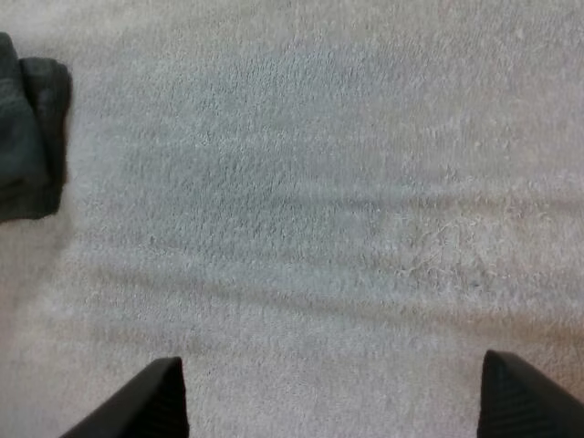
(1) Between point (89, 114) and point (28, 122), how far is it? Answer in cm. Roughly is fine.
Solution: Approximately 5cm.
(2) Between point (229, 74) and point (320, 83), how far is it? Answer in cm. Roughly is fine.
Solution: Approximately 8cm.
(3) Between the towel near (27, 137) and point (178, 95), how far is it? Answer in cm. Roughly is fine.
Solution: Approximately 14cm.
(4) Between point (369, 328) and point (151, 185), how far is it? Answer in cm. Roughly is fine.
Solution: Approximately 22cm.
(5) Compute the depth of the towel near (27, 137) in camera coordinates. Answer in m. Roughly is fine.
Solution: Its depth is about 0.48m.
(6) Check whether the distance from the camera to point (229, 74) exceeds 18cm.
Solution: Yes
